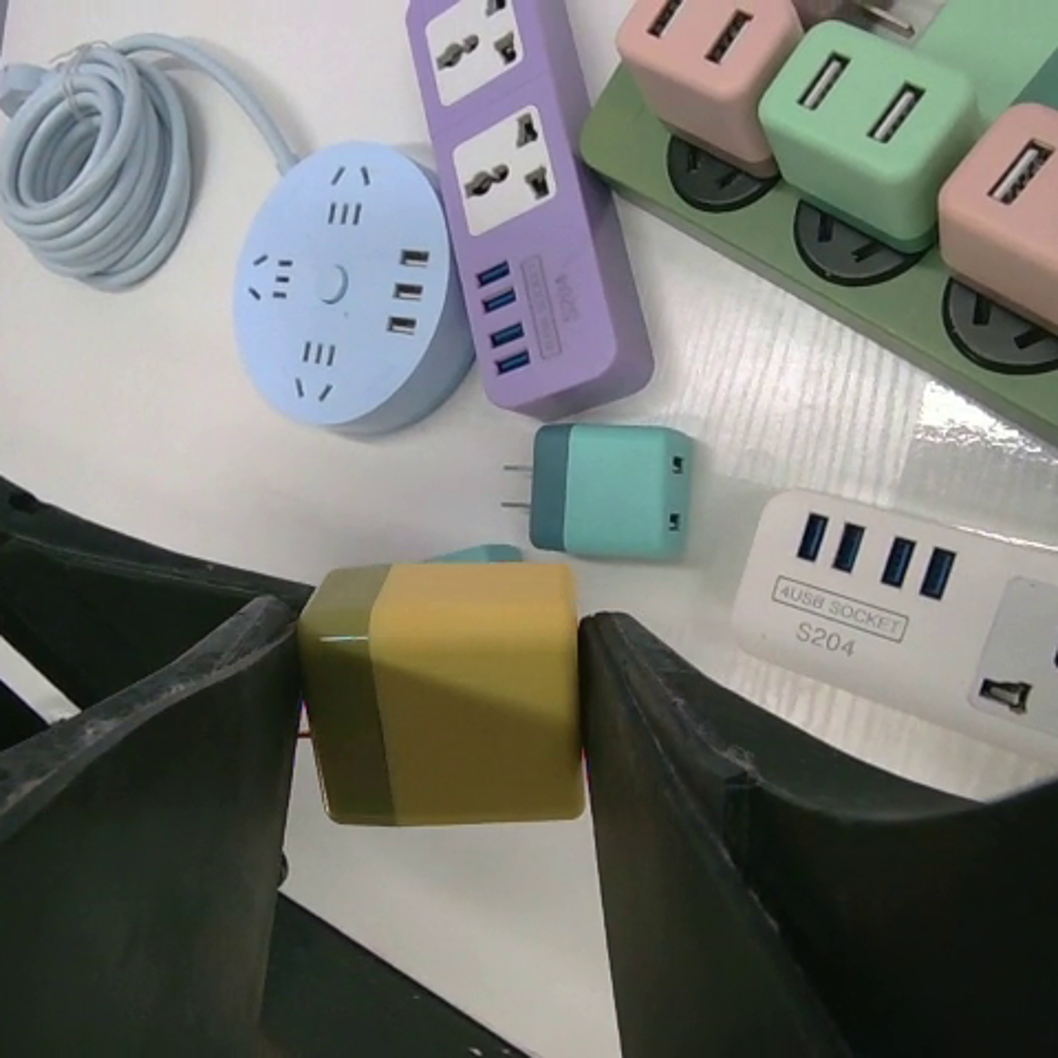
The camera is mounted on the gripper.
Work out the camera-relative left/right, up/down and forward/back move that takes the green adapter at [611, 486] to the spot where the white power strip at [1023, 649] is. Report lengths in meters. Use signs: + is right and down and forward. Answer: [0.088, 0.042, -0.063]
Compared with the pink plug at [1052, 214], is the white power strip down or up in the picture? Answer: down
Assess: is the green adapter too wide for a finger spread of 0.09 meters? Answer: no
